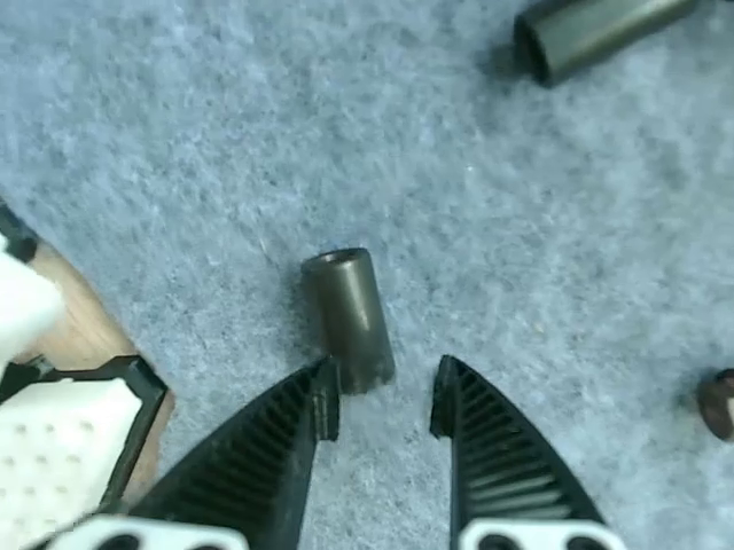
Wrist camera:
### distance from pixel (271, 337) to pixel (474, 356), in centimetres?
5.6 centimetres.

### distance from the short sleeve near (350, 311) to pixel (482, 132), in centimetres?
5.4 centimetres.

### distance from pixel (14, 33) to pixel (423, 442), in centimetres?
15.0 centimetres.

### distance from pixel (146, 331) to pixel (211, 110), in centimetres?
6.3 centimetres.

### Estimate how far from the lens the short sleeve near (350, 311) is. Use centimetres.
12.5 centimetres.

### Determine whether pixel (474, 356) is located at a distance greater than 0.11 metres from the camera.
Yes.

